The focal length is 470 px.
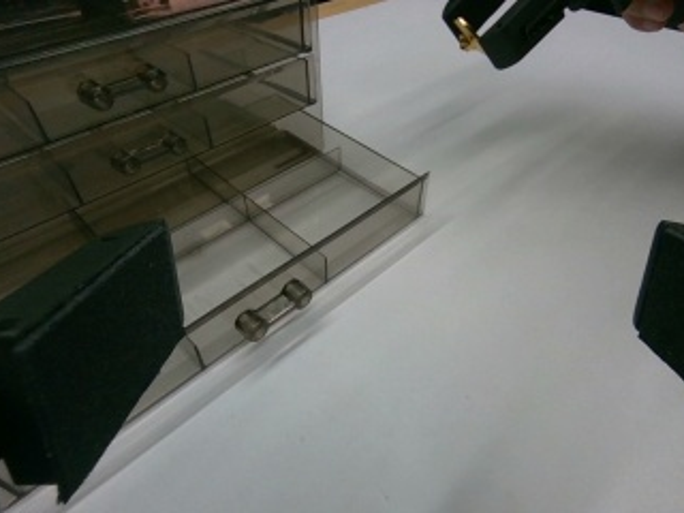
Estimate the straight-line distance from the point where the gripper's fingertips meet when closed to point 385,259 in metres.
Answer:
0.145

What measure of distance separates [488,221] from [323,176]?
0.363ft

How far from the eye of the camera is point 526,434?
17.7cm

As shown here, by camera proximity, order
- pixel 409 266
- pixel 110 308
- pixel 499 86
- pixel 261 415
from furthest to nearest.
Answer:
pixel 499 86 > pixel 409 266 > pixel 261 415 > pixel 110 308

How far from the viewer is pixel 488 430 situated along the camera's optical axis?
0.179 meters

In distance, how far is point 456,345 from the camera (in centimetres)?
20.9

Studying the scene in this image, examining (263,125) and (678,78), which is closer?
(263,125)

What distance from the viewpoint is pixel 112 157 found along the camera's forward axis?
0.224 m

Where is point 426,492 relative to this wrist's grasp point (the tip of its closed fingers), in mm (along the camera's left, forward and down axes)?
(-18, 57, 89)

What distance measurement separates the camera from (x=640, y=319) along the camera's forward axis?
0.276 feet

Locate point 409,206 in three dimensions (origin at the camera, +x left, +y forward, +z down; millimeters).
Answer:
(-38, 259, -28)

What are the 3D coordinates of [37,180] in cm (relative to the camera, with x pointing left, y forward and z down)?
(13.0, 20.8, -3.3)

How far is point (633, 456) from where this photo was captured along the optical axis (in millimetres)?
169

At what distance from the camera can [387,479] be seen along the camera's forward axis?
168 mm

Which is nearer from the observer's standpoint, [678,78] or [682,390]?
[682,390]

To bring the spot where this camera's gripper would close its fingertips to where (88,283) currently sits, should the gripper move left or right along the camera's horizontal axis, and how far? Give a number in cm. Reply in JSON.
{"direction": "left", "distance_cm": 4.8}

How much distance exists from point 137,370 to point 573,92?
1.431 ft

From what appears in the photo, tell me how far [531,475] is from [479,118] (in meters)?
0.282

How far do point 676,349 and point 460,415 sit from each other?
11.9 centimetres

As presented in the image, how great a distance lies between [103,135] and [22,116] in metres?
0.031

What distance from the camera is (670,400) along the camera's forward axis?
18.5 centimetres

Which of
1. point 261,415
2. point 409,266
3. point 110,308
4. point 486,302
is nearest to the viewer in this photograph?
point 110,308

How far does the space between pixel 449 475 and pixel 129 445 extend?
0.121 metres

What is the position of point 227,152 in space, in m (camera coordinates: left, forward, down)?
(0.067, 0.281, -0.062)

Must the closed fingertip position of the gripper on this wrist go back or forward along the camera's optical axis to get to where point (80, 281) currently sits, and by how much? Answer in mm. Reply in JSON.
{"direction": "back", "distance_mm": 40}

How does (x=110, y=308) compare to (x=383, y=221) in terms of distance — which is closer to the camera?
(x=110, y=308)

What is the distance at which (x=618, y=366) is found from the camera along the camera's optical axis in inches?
7.80
